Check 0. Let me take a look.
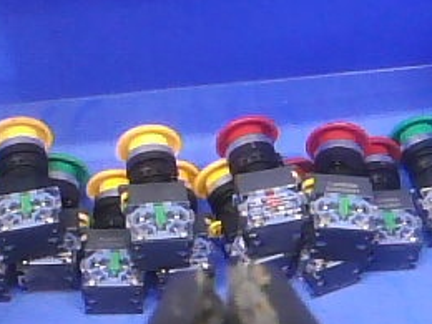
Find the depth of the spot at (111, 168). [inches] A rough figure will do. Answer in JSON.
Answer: {"answer_in": 21}
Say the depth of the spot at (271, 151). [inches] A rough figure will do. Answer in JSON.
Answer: {"answer_in": 18}
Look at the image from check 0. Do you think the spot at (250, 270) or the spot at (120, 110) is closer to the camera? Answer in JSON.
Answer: {"answer": "spot at (250, 270)"}
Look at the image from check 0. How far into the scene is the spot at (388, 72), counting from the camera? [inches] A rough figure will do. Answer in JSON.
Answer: {"answer_in": 23}
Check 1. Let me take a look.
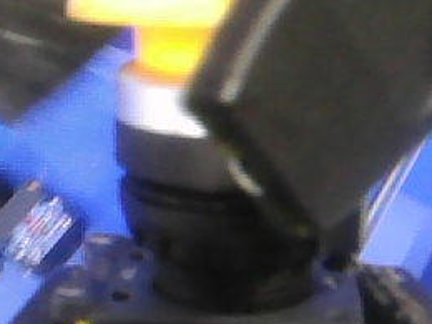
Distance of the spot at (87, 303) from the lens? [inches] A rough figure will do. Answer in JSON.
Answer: {"answer_in": 4}
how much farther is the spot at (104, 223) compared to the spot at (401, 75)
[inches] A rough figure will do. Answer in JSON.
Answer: {"answer_in": 15}
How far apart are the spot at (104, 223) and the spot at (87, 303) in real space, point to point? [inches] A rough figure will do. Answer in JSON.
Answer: {"answer_in": 14}
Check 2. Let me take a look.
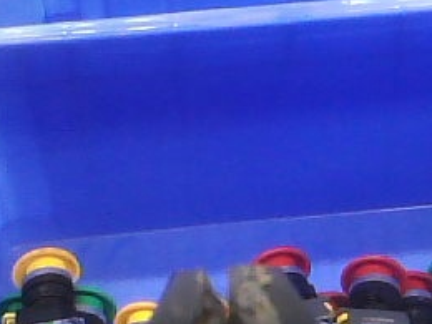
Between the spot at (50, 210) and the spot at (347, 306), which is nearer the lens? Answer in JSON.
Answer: {"answer": "spot at (347, 306)"}
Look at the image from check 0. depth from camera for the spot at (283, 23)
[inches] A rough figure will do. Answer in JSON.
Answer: {"answer_in": 21}
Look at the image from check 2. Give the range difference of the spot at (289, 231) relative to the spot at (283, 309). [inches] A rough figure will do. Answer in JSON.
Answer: {"answer_in": 18}
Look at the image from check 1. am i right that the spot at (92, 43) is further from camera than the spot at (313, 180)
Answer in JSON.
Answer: {"answer": true}
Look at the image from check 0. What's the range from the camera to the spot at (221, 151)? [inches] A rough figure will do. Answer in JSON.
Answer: {"answer_in": 19}
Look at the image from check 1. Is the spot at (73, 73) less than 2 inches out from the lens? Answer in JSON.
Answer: {"answer": false}
